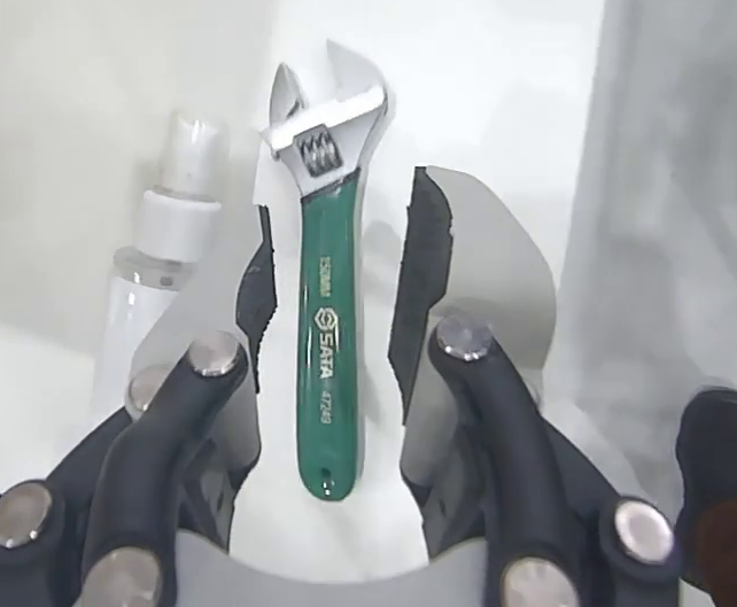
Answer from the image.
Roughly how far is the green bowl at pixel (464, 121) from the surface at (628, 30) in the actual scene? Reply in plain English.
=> I can't tell, because I don't see any green bowl.
